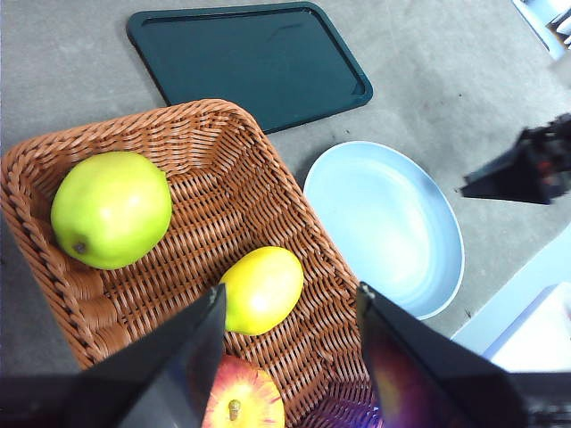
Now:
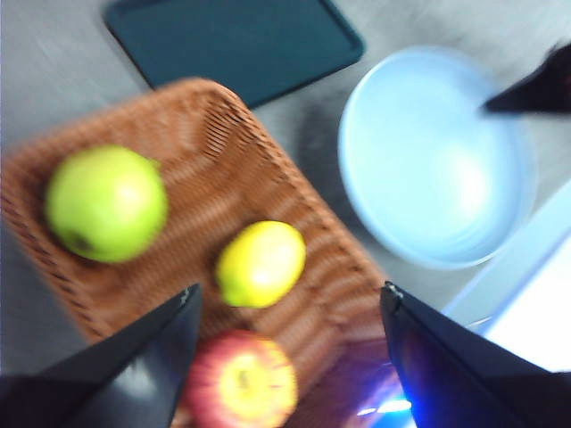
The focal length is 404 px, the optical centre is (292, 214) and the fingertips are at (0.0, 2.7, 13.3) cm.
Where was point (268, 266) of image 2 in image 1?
[270, 292]
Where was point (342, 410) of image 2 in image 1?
out of view
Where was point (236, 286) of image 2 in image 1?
[234, 310]
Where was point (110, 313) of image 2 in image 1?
[95, 322]
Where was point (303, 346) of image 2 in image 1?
[292, 381]
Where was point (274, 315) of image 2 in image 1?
[266, 344]
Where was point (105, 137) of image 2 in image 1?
[119, 142]
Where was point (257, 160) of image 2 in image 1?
[266, 184]
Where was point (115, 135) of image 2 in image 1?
[129, 141]
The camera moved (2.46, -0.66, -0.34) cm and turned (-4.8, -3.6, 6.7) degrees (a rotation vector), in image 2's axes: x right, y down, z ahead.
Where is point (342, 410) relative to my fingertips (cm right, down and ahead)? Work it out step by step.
Same point in image 1: out of view, so can't triangulate
Estimated depth ~ 28.6 cm
Right of the camera = (x - centre x) * depth / focal length = (342 - 292) * 28.6 / 404 = 3.5 cm
Down from the camera = (y - centre y) * depth / focal length = (410 - 214) * 28.6 / 404 = 13.9 cm
Offset = (right, down, depth) - fingertips = (3.5, 13.9, 28.6) - (0.0, 2.7, 13.3) = (3.5, 11.2, 15.3) cm
Would closing now pinch that exact spot? no
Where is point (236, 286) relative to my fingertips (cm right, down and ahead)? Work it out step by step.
Same point in image 1: (234, 310)
Lens distortion: small
Without the rotation = (234, 310) rotated by (4.8, 3.6, -6.7) degrees = (270, 279)
Parallax in x = 270 - 236 = 34 px
Pixels from centre = 270 - 292 = -22 px
Depth = (focal length * move right - pixels from centre * move ahead) / parallax = (404 * 2.46 - (-22) * (-0.34)) / 34 = (993.84 - 7.48) / 34 = 986.36 / 34 = 29.0 cm
Right of the camera = (x - centre x) * depth / focal length = (236 - 292) * 29.0 / 404 = -4.0 cm
Down from the camera = (y - centre y) * depth / focal length = (286 - 214) * 29.0 / 404 = 5.2 cm
Offset = (right, down, depth) - fingertips = (-4.0, 5.2, 29.0) - (0.0, 2.7, 13.3) = (-4.0, 2.5, 15.7) cm
Would closing now pinch that exact spot? no
